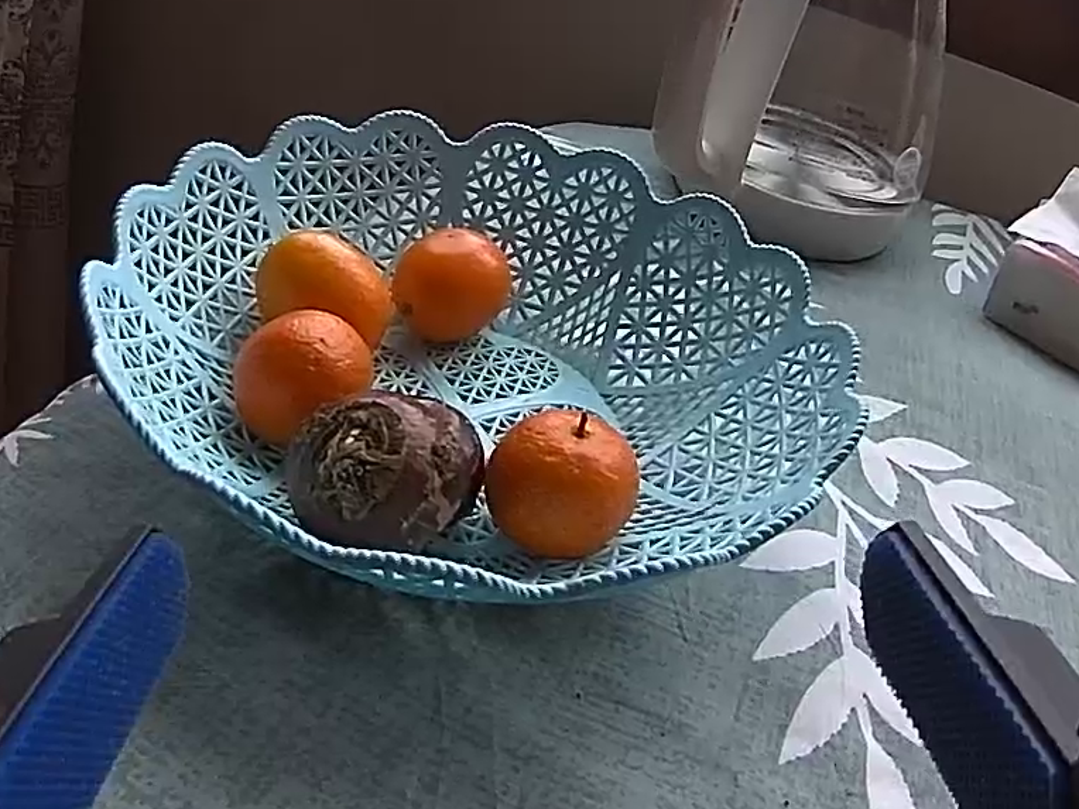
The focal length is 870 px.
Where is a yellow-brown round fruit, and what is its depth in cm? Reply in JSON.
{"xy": [310, 270], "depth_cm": 25.5}
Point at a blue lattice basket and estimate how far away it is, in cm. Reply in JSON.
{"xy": [654, 315], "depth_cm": 30.8}
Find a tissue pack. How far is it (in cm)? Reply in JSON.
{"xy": [1071, 290], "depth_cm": 38.8}
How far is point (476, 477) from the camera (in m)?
0.21
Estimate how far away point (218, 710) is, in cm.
15.8
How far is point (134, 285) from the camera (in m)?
0.23
